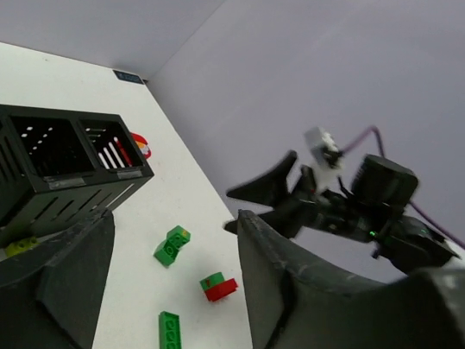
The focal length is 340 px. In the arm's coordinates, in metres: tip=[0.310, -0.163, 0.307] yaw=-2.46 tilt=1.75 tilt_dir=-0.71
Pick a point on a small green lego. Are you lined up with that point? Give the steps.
Small green lego: pixel (169, 321)
Where the gripper would land, going straight down: below the image
Gap right in the image ~ 0.235 m
Gap up in the image ~ 0.169 m
Image right, in the arm's axes = (cos(yaw), sin(yaw)) = (cos(-2.46), sin(-2.46)) = (-0.777, -0.630)
Image up, in the arm's axes = (-sin(yaw), cos(yaw)) = (0.630, -0.777)
Move = gap right * image right + gap up * image up = 0.235 * (-0.777, -0.630) + 0.169 * (0.630, -0.777) = (-0.076, -0.279) m
Goal = tip + move = (0.310, -0.163) + (-0.076, -0.279) = (0.234, -0.442) m
Length of the move = sqrt((-0.076)**2 + (-0.279)**2) = 0.289 m
Lined up (within 0.02 m)? 0.289 >= 0.02, so no
